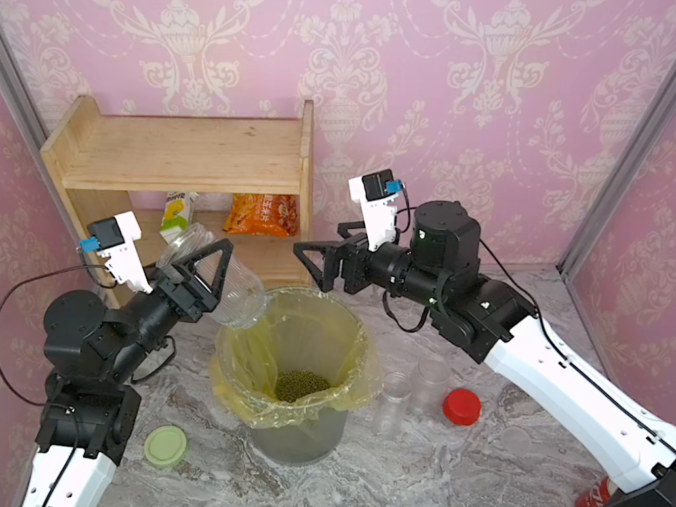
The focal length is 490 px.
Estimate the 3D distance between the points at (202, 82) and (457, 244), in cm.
64.6
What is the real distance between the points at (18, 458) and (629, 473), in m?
0.993
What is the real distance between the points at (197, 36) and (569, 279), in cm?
104.7
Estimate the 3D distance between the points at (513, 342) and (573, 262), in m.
0.877
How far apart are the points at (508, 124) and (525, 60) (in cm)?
12.5
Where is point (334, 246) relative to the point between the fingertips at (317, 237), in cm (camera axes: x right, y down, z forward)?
1.8, 2.8, -10.1
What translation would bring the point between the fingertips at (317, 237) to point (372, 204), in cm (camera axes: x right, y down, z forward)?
6.5, -2.5, -8.9
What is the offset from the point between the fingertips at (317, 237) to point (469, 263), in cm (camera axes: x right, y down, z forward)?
16.1, 5.3, -15.2
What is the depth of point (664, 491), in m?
0.411
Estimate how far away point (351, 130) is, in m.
0.974
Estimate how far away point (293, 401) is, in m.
0.687
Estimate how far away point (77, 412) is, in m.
0.485
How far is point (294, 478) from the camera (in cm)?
89.4
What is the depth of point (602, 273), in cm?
113.4
